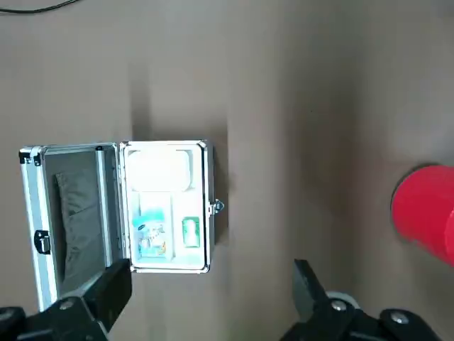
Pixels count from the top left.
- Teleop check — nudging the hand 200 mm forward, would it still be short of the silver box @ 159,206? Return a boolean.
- true
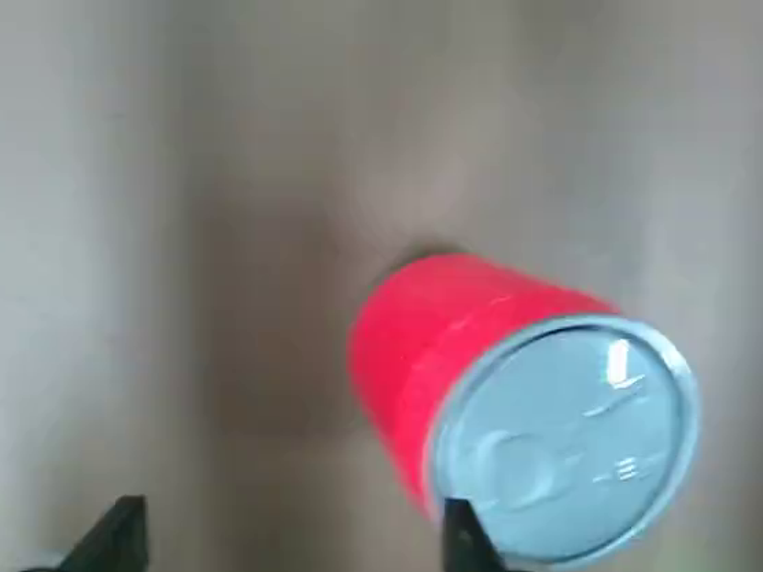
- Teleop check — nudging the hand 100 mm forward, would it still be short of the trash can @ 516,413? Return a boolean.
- true
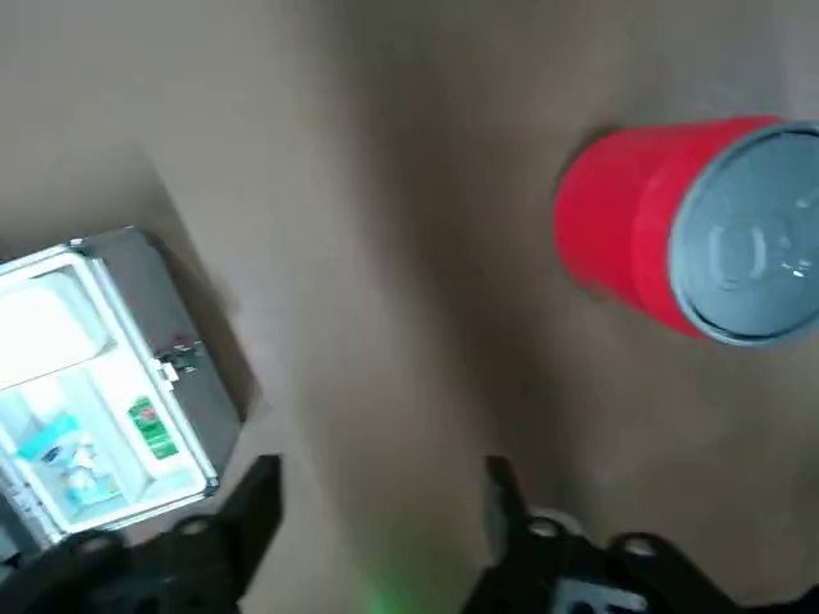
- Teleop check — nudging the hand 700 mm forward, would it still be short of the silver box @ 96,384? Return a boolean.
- false
